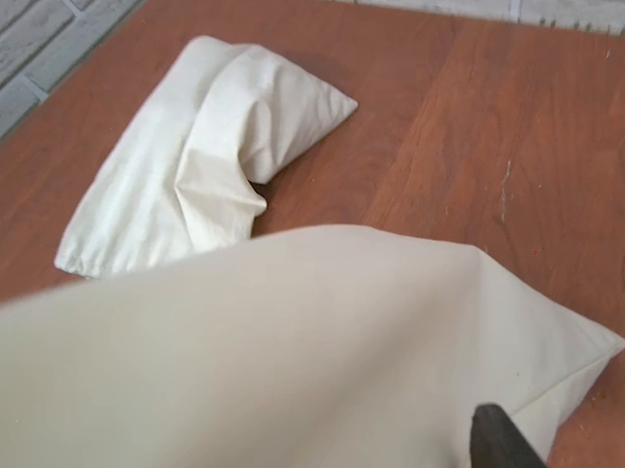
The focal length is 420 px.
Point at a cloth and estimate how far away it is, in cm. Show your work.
Location: (233, 114)
Opposite edges: (128, 126), (253, 219)
Size in the image = sqrt((253 - 128)^2 + (219 - 126)^2) = 156 px
Actual size ≈ 13.6 cm
Distance from the camera = focal length * actual size / size in the image = 420 * 13.6 / 156 = 36.6 cm
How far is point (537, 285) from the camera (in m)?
0.293
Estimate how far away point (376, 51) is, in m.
0.467
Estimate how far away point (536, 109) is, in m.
0.373
